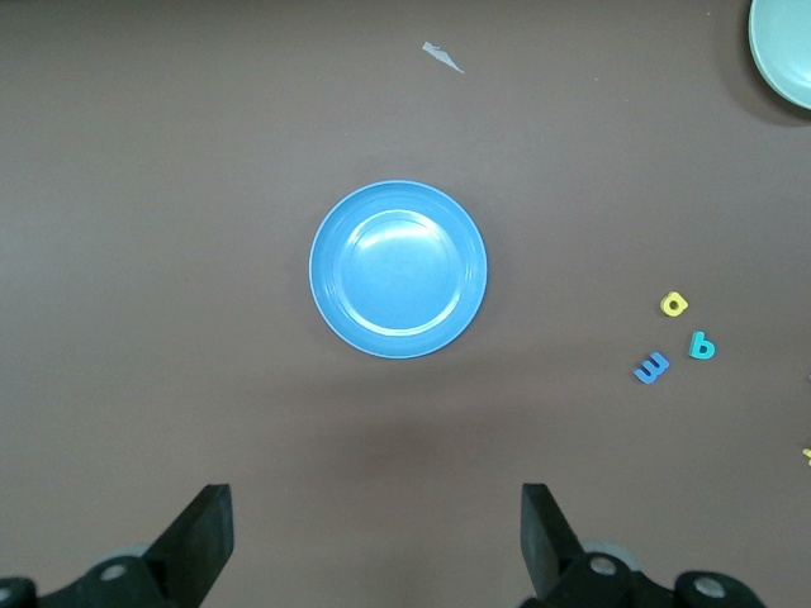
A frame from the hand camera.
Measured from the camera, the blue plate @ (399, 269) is 561 millimeters away.
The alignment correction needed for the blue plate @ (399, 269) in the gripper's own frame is 1 millimeter left and 73 millimeters up.
